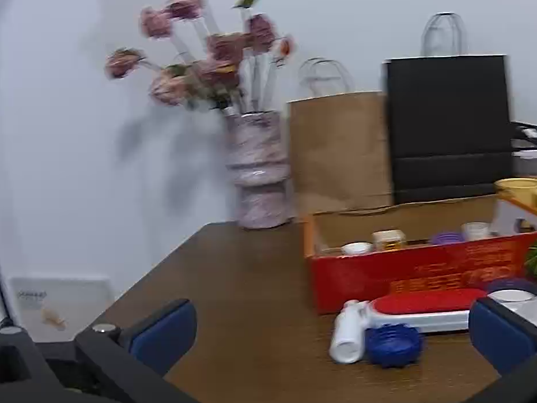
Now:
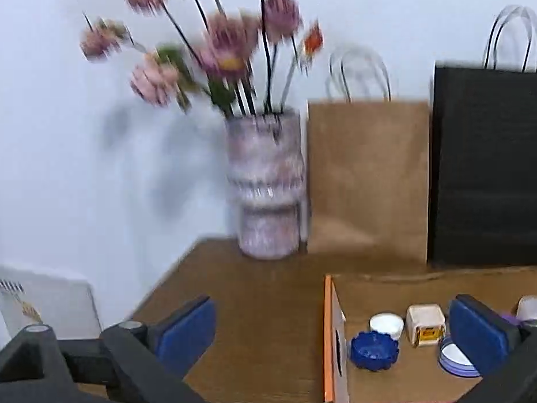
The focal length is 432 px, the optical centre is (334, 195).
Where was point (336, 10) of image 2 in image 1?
[303, 30]
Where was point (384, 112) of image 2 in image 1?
[346, 104]
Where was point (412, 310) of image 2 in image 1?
[377, 233]
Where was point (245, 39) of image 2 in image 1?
[236, 49]
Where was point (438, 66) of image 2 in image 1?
[386, 64]
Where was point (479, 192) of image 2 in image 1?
[426, 156]
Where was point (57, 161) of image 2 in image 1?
[79, 173]
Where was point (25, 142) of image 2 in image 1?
[48, 159]
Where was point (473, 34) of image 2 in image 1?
[412, 38]
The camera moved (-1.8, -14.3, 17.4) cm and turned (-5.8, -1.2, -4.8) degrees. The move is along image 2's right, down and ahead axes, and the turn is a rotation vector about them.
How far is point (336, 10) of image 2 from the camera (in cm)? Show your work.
Same point in image 1: (303, 30)
Lens distortion: too large to triangulate
Depth by eye ≈ 70.5 cm
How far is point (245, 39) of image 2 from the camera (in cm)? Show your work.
Same point in image 1: (236, 49)
Lens distortion: too large to triangulate
Depth by eye ≈ 54.0 cm
